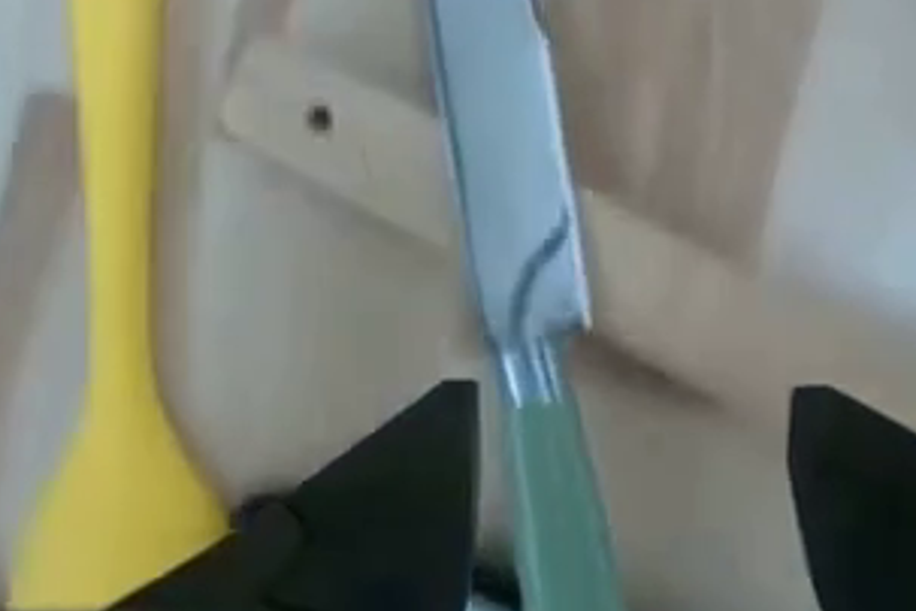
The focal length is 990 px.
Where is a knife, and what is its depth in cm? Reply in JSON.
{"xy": [488, 34], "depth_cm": 17.0}
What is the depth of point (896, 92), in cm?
16.8
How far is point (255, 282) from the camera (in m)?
0.175
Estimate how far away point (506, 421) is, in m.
0.159
